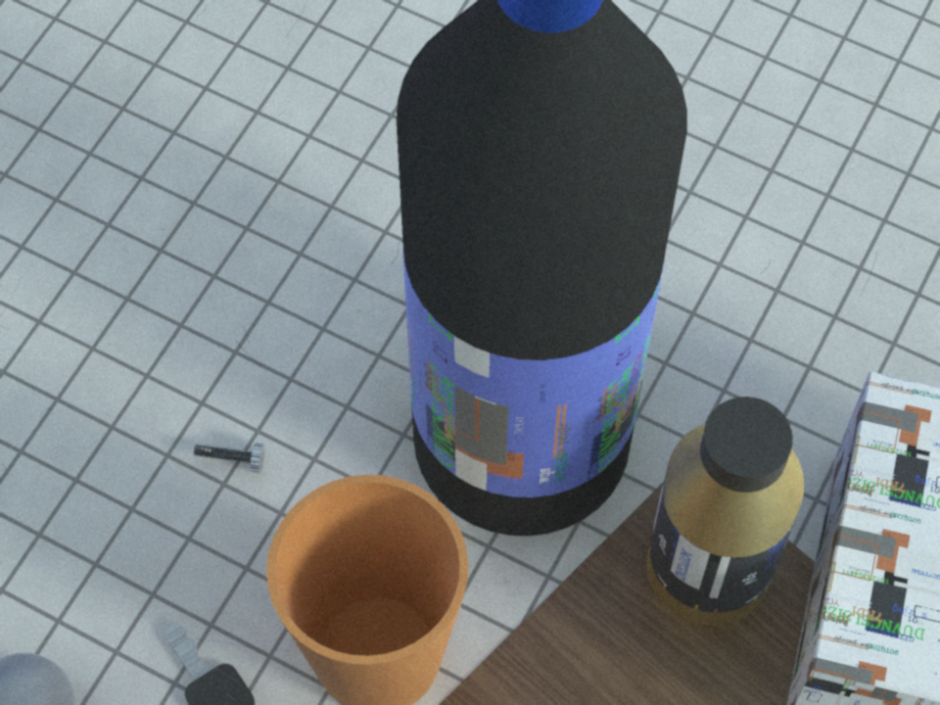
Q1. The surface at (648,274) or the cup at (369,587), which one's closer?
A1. The surface at (648,274)

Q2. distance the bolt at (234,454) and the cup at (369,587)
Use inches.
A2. Roughly 3.2 inches

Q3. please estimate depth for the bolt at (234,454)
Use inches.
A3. Roughly 31.6 inches

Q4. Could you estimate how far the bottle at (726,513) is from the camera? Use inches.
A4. Roughly 27.4 inches

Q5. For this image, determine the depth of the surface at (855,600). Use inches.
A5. Roughly 27.7 inches

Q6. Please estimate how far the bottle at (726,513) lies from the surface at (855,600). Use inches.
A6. Roughly 2.2 inches

